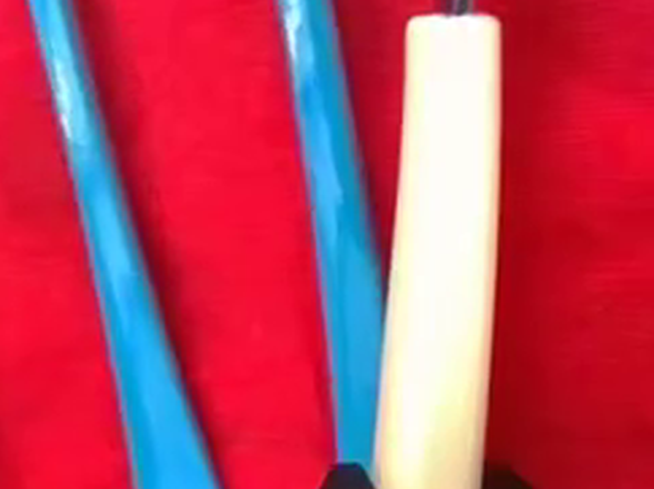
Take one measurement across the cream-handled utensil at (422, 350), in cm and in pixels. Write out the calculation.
True span ~ 1.1 cm
Opposite edges: (384, 349), (489, 352)
Apparent span = sqrt((489 - 384)**2 + (352 - 349)**2) = 105 px
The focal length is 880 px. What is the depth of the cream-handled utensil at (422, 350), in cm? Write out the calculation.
Distance from the camera = focal length * true span / apparent span = 880 * 1.1 / 105 = 9.2 cm
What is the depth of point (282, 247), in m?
0.108
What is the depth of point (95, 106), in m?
0.109
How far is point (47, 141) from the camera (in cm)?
11.6
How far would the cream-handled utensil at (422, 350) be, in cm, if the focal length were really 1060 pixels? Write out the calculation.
Distance from the camera = focal length * true span / apparent span = 1060 * 1.1 / 105 = 11.1 cm
